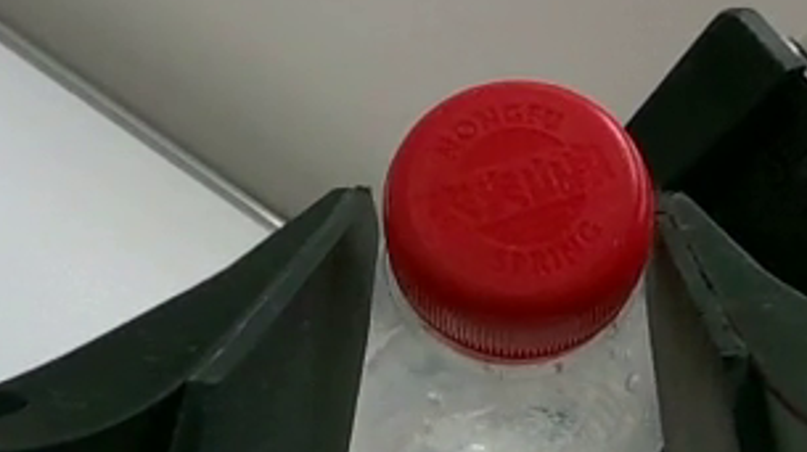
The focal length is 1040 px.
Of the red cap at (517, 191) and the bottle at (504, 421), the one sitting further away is the bottle.
